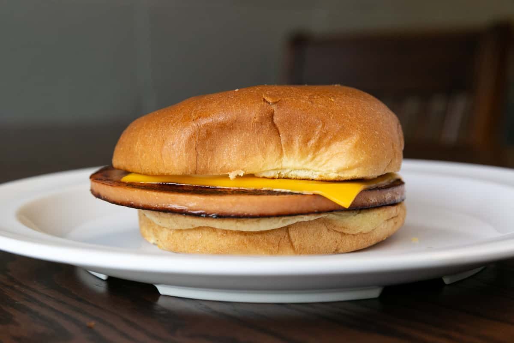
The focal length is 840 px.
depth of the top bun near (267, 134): 30.3 cm.
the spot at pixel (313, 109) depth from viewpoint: 30.5 cm.
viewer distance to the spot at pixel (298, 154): 30.3 cm.
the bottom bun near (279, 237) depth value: 30.3 cm.
